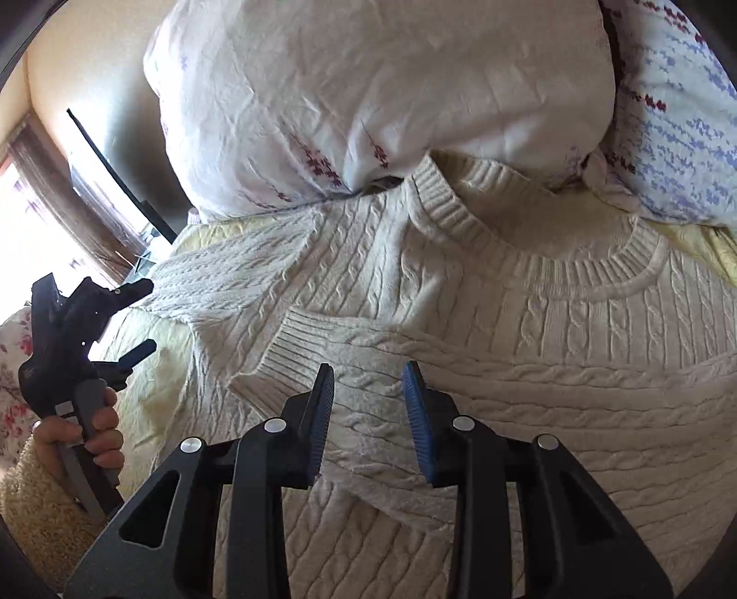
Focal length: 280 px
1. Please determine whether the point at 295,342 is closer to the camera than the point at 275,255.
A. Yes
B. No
A
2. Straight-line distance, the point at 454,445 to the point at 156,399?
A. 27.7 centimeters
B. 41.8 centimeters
A
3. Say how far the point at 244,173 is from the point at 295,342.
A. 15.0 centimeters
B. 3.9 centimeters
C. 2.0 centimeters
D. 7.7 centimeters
A
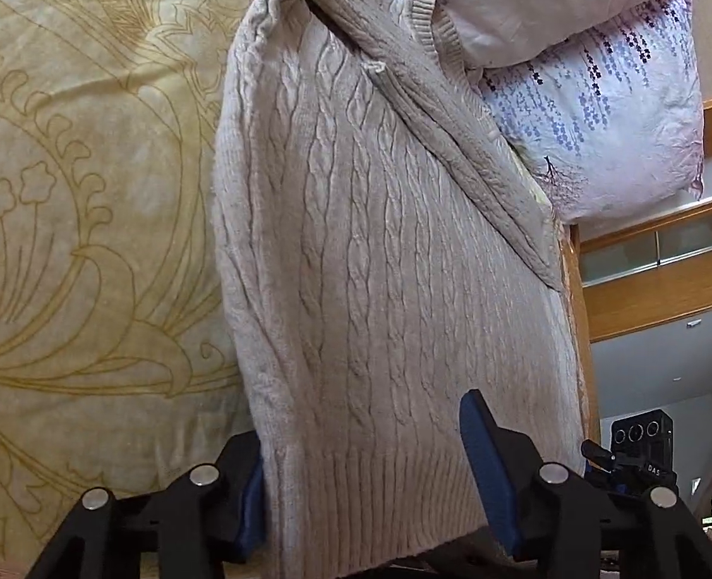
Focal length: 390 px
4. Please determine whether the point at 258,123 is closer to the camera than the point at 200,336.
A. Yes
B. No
B
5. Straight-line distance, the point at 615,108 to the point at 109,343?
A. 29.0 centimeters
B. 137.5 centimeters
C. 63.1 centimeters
C
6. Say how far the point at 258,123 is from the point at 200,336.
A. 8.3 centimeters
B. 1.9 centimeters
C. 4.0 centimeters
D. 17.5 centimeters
A
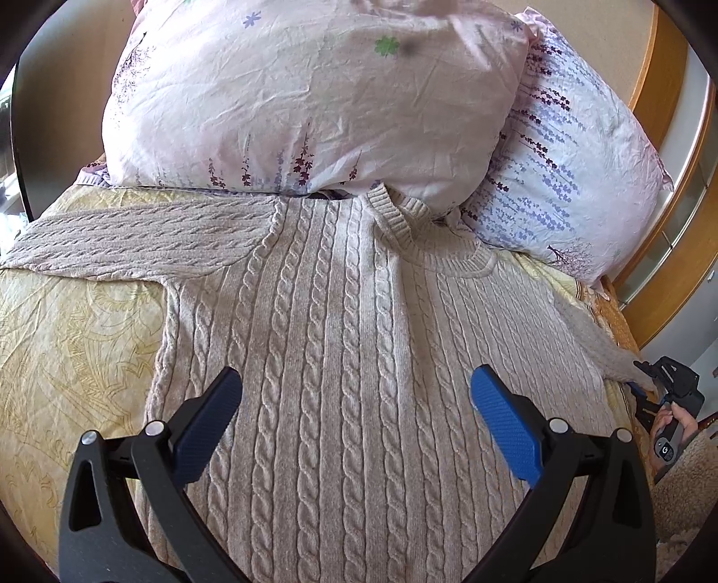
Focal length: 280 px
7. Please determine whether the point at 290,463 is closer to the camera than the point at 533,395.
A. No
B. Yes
B
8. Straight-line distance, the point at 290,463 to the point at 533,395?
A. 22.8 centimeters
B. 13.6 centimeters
A
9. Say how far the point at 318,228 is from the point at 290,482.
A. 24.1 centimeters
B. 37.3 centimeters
A
